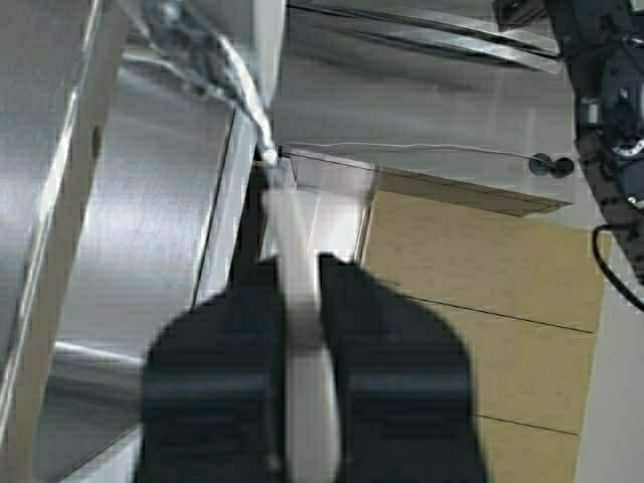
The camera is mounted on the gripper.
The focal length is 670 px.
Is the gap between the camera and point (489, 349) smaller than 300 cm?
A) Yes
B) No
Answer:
A)
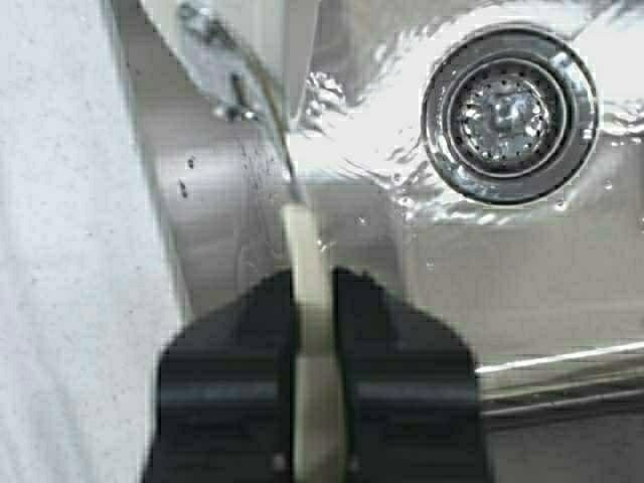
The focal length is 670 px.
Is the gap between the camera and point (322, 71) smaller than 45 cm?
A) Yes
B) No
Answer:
A)
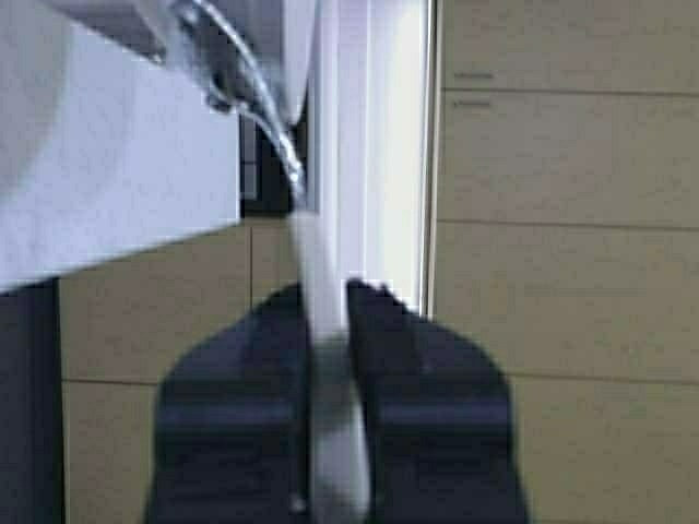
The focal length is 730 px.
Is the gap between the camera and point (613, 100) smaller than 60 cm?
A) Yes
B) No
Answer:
B)
